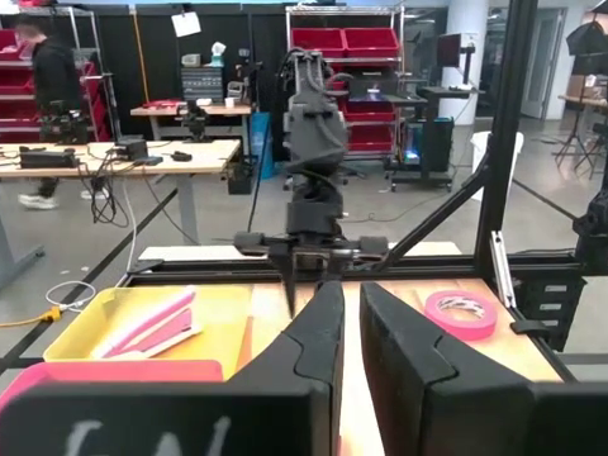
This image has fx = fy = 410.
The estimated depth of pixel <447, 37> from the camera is 137.1 inches.
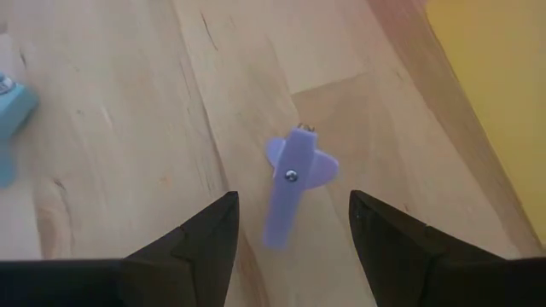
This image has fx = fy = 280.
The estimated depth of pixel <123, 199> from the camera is 5.3 inches.
